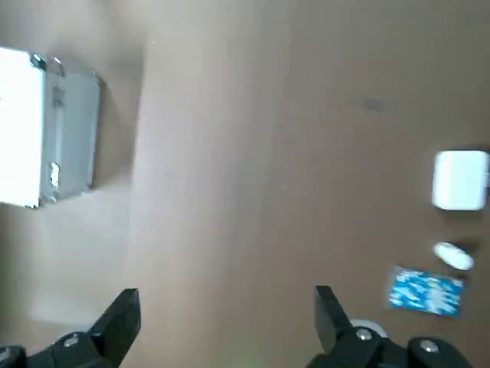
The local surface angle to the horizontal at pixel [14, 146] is 2°.
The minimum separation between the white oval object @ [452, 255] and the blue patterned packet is 22 millimetres.
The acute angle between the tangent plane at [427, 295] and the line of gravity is 87°.
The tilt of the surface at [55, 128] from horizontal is 89°.
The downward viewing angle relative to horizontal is 79°.
